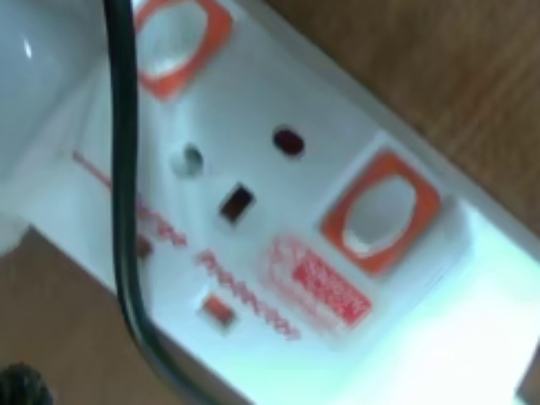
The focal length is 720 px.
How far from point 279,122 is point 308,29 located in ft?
0.092

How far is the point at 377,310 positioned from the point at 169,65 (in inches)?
2.48

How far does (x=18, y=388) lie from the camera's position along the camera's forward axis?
96mm

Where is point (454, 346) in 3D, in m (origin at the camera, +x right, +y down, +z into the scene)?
(0.037, 0.029, 0.142)

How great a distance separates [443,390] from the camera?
0.146 metres

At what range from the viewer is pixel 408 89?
154 millimetres

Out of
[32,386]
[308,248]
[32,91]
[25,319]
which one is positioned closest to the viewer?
[32,386]

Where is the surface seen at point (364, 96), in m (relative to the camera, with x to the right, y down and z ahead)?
(0.020, -0.022, 0.149)

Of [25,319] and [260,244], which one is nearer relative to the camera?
[260,244]

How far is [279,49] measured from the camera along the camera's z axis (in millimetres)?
141

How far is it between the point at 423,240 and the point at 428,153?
0.019 metres

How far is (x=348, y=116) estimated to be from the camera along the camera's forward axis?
0.140 meters

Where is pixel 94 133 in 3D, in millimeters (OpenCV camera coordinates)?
(-34, -14, 149)

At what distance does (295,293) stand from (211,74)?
0.047 metres

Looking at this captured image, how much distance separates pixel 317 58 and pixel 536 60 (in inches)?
1.84

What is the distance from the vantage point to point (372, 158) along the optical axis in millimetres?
140

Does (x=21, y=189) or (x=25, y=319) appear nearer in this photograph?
(x=21, y=189)

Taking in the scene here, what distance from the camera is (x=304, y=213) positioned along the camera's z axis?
143mm

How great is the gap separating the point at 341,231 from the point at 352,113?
2.3cm

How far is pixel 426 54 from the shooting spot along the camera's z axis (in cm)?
15.1

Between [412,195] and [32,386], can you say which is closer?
[32,386]

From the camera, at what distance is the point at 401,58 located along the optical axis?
0.152m

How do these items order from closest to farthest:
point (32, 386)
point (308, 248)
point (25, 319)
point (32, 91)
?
point (32, 386), point (32, 91), point (308, 248), point (25, 319)
